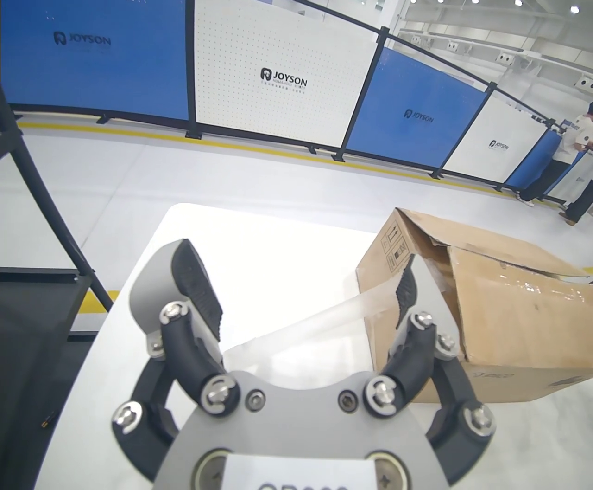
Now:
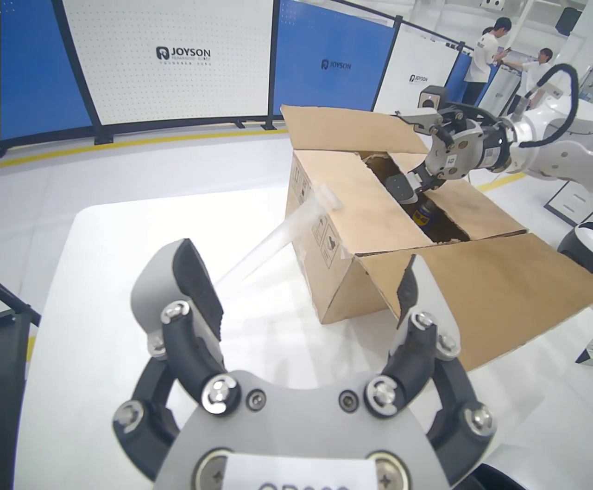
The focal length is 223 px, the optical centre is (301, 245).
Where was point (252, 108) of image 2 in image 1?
[329, 139]
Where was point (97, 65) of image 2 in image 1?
[209, 71]
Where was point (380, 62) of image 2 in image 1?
[463, 122]
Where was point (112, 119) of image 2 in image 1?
[206, 120]
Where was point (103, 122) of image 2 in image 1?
[198, 120]
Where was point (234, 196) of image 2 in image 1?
[311, 227]
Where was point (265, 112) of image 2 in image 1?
[339, 145]
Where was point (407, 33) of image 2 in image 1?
[498, 101]
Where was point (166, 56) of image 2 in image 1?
[268, 78]
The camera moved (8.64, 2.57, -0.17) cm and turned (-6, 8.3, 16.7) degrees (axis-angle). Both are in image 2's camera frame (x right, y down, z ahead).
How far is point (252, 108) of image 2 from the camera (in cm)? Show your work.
Same point in image 1: (329, 139)
Lens distortion: small
Corrected for the turn = (329, 139) rotated by (6, -8.3, -16.7) degrees = (261, 110)
Disparity in x = 261 - 252 = 9 px, too small to triangulate
Depth ≈ 220.3 cm
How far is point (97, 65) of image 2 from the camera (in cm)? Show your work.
Same point in image 1: (209, 71)
Lens distortion: too large to triangulate
Depth ≈ 143.9 cm
